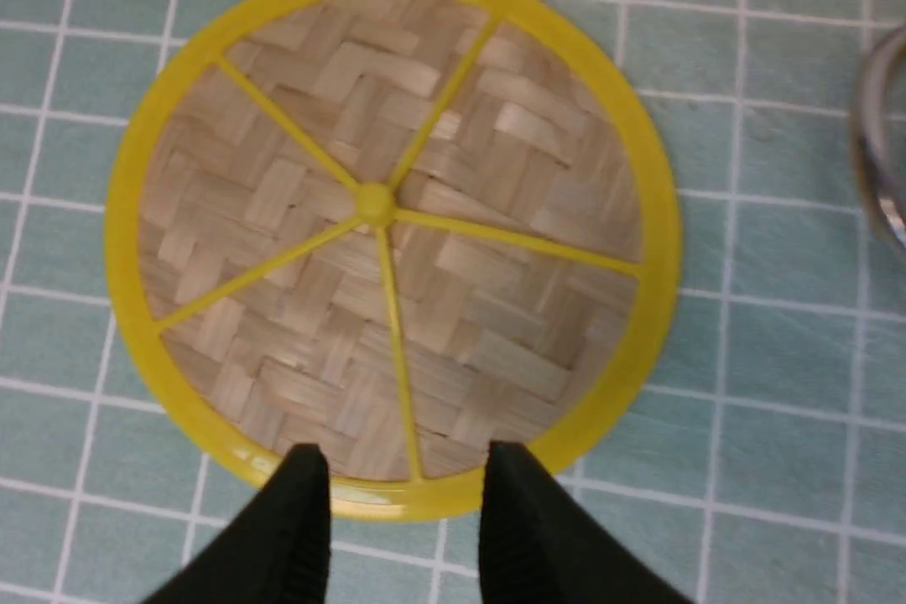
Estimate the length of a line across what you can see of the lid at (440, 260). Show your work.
True span: about 21.1 cm
Opposite edges: (105, 260), (680, 260)
Span in pixels = 680 - 105 = 575 px
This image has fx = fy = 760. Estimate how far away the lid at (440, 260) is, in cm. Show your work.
Distance = focal length * true span / span in pixels = 760 * 21.1 / 575 = 27.9 cm
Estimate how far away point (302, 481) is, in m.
0.10
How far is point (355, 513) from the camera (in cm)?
26.4
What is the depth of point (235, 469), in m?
0.27
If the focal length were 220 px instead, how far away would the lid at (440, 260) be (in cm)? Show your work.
Distance = focal length * true span / span in pixels = 220 * 21.1 / 575 = 8.1 cm
